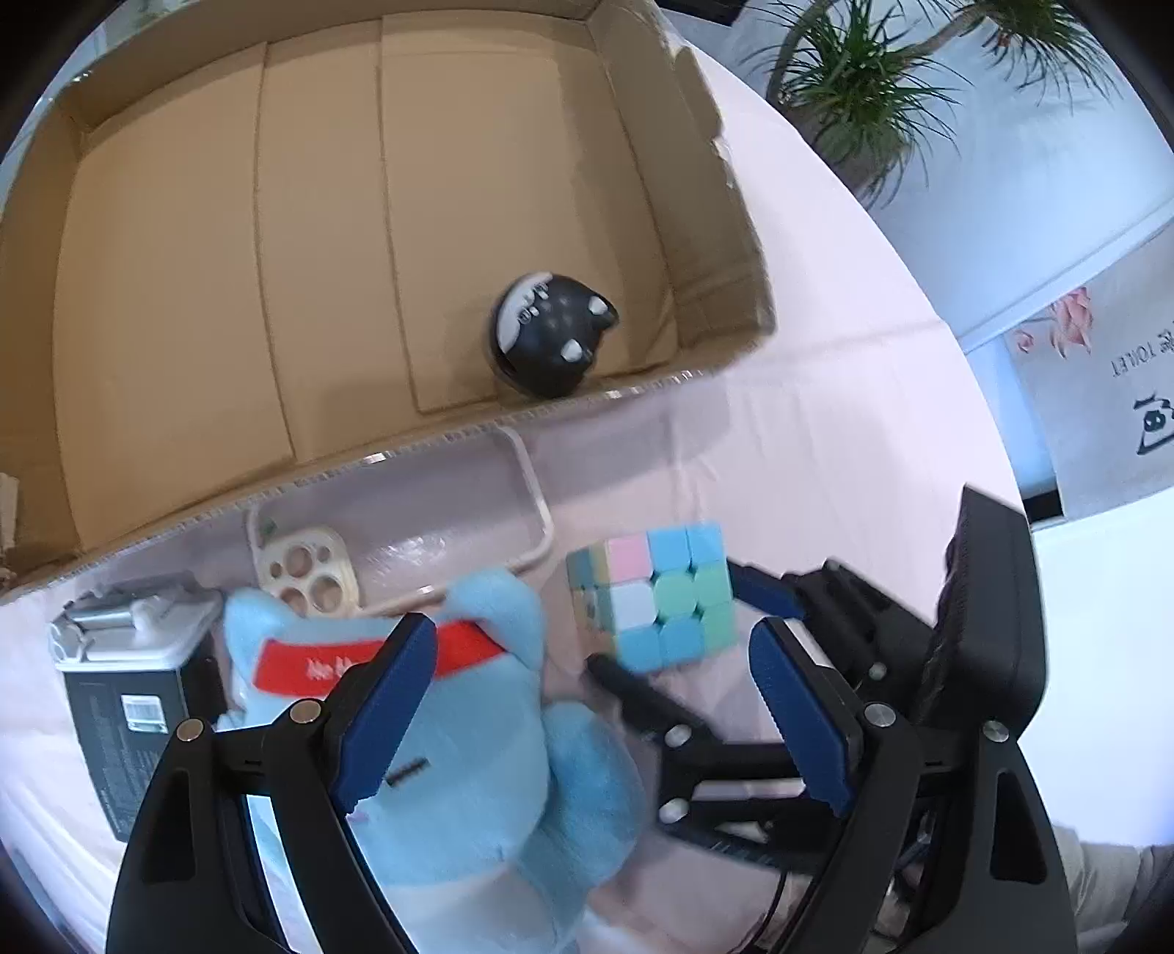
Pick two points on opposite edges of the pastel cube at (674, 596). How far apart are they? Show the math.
Real size ≈ 1.9 cm
Edge pixels: (670, 572), (678, 616)
Size in pixels = sqrt((678 - 670)^2 + (616 - 572)^2) = 45 px
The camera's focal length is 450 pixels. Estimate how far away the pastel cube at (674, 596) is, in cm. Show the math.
Depth = focal length * real size / size in pixels = 450 * 1.9 / 45 = 19.0 cm
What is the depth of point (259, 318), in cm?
17.4
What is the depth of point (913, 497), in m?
0.329
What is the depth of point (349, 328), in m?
0.197
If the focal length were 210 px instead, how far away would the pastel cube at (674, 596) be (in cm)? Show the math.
Depth = focal length * real size / size in pixels = 210 * 1.9 / 45 = 8.9 cm
